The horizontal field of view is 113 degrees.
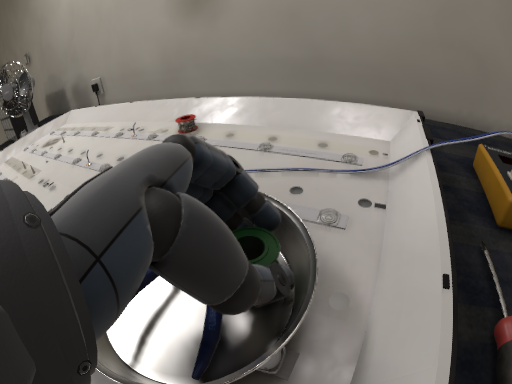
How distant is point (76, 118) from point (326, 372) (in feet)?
3.051

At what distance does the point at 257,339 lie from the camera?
0.396 feet

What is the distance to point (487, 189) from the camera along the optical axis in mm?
261

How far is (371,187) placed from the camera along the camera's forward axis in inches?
9.42

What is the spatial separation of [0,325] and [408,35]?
0.677 meters

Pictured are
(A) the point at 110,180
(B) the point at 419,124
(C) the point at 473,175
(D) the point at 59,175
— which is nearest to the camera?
(A) the point at 110,180

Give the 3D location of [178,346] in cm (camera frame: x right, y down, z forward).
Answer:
(-4.2, 8.3, 11.9)

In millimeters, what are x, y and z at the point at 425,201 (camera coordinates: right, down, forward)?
(132, 7, 173)

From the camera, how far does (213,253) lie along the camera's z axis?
0.248 ft

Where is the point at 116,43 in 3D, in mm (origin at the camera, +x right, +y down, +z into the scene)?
(-561, -597, 821)

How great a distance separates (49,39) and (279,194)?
170.6cm

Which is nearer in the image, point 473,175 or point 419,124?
point 419,124

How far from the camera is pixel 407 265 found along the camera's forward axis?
14.3cm

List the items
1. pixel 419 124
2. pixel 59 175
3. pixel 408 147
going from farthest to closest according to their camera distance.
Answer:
pixel 59 175, pixel 419 124, pixel 408 147

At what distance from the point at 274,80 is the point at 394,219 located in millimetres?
581

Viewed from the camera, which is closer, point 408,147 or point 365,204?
point 365,204

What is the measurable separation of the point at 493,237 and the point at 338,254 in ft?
0.722

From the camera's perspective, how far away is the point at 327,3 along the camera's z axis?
0.483 metres

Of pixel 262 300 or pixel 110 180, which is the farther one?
pixel 262 300

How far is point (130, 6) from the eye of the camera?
695mm

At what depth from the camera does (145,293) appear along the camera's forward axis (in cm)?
15.0

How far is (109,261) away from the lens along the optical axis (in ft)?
0.159
